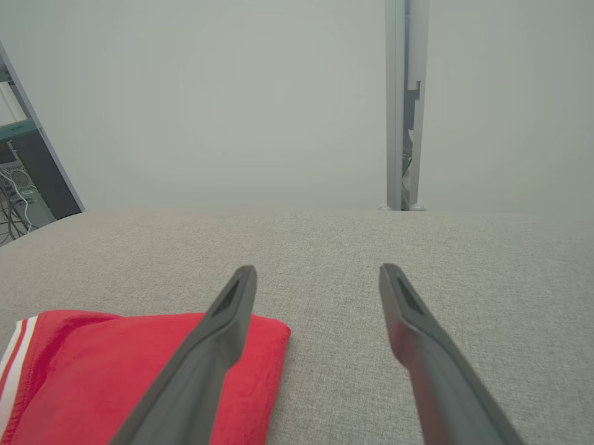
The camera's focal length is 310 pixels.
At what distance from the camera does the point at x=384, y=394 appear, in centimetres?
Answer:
About 18.9 centimetres
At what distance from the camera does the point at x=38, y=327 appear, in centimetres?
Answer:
About 24.0 centimetres
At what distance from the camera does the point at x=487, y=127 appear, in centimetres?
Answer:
About 58.1 centimetres
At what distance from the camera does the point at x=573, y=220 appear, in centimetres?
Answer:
About 34.1 centimetres
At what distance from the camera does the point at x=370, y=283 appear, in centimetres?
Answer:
About 28.1 centimetres
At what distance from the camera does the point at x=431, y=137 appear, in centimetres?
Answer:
About 62.9 centimetres
